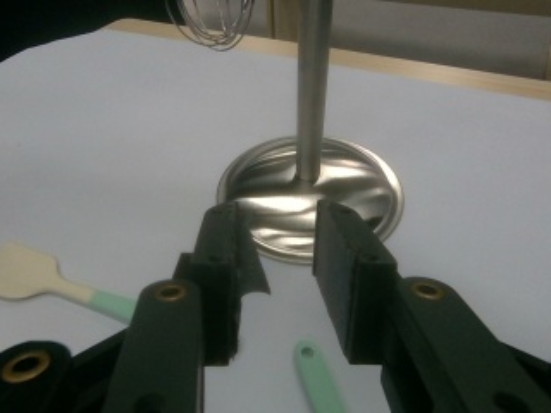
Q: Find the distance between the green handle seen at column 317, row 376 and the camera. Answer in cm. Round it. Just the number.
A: 21
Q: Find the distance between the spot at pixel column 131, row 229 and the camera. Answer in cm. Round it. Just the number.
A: 29
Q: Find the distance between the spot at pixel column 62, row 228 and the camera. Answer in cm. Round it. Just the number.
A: 29
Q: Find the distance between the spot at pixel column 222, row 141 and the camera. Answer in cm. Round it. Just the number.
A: 37
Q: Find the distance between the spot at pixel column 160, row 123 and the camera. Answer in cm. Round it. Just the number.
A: 39
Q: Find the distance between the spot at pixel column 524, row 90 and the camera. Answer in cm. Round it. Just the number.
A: 44
